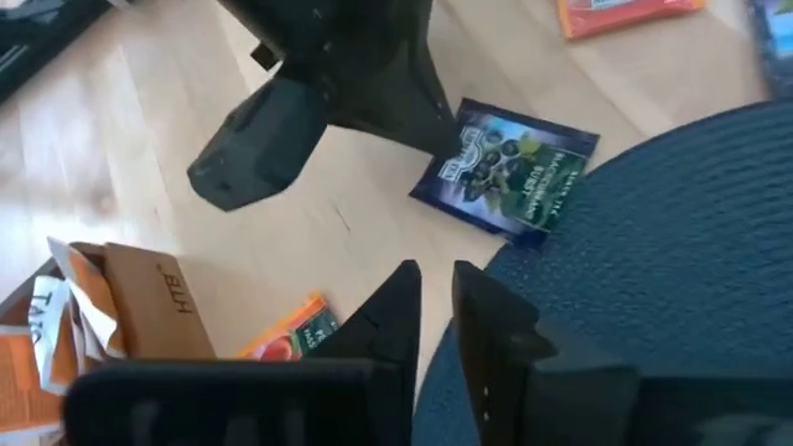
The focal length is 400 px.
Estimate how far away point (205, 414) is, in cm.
3.6
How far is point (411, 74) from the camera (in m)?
0.18
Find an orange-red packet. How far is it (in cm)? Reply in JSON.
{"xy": [590, 17], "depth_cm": 21.4}
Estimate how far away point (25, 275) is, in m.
0.33
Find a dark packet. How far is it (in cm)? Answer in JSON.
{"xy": [502, 186], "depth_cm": 20.9}
